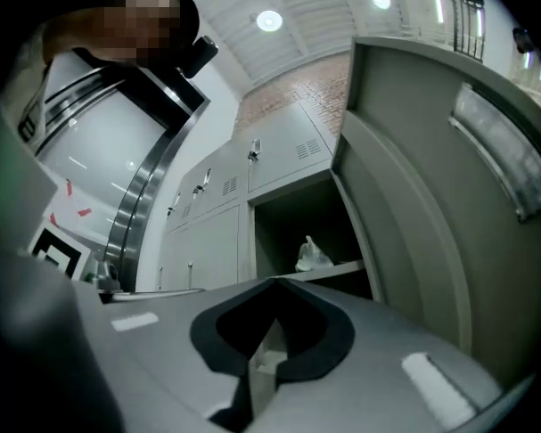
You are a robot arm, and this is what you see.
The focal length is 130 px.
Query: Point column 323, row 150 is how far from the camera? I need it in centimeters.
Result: It's about 31.4 centimeters away.
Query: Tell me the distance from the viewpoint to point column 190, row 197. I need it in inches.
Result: Roughly 24.2 inches.
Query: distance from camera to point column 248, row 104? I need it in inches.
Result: Around 81.8 inches.
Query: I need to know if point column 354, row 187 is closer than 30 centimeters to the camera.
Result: Yep.
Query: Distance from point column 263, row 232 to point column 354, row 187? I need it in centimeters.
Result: ~27.3 centimeters
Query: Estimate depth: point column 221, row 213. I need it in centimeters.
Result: 42.3 centimeters from the camera.
